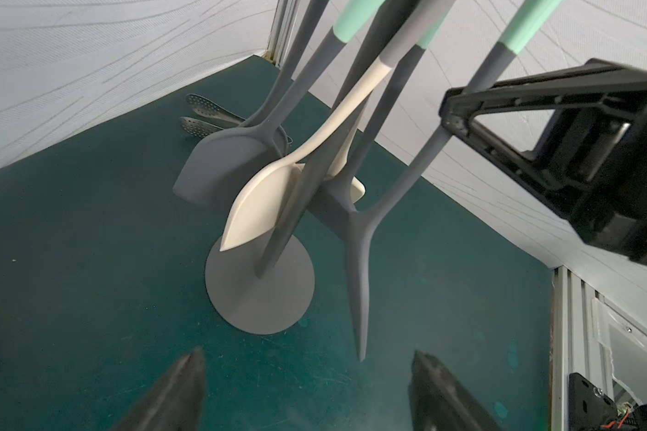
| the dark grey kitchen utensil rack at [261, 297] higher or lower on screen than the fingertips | higher |
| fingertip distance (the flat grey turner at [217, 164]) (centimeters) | 19.9 |
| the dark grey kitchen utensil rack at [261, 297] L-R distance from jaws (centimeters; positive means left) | +5.5 |
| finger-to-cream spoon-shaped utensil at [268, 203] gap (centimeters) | 18.1 |
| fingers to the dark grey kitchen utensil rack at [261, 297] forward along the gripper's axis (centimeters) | 21.8 |
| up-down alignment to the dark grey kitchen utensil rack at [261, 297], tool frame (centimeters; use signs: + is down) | +17.8 |
